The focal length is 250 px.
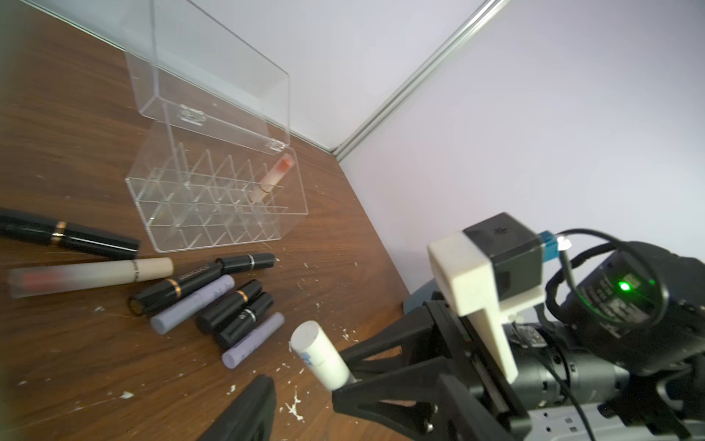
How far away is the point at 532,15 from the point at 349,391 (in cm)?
87.1

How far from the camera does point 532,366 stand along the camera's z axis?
166mm

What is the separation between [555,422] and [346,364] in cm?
39.9

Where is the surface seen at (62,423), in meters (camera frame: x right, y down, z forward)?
(-0.184, 0.108, 0.155)

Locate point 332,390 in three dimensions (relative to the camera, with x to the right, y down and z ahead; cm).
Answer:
(-1.3, 9.2, 16.3)

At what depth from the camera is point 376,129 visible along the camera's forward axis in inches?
31.74

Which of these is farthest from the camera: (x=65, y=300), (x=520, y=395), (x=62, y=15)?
(x=62, y=15)

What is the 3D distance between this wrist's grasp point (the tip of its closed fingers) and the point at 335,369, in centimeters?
6.6

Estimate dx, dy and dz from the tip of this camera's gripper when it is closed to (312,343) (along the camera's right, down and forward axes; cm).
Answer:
(-2.3, 0.5, 4.6)

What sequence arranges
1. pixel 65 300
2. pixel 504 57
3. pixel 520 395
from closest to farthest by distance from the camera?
1. pixel 520 395
2. pixel 65 300
3. pixel 504 57

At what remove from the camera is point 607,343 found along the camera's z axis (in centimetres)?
15.3

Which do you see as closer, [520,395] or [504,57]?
[520,395]

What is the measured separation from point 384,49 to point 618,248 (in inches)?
25.71

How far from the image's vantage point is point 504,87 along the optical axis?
0.635 meters

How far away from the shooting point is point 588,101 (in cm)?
55.5

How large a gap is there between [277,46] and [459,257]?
0.548m

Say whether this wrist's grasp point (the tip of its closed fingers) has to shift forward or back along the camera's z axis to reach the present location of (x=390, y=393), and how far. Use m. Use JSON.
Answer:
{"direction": "forward", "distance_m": 0.059}

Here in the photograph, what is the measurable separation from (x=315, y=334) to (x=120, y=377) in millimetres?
165

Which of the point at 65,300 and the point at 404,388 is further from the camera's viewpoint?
the point at 65,300

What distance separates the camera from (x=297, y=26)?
471 millimetres

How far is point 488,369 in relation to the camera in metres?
0.154

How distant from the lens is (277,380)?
0.279m

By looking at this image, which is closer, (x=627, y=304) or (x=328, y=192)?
(x=627, y=304)

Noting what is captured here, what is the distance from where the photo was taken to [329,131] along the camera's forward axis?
776mm

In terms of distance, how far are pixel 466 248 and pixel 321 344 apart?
0.312ft

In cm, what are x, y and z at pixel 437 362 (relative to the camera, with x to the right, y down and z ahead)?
(5.4, 7.2, 15.7)

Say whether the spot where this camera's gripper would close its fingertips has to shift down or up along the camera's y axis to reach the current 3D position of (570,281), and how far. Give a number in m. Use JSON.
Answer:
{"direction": "up", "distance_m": 0.026}
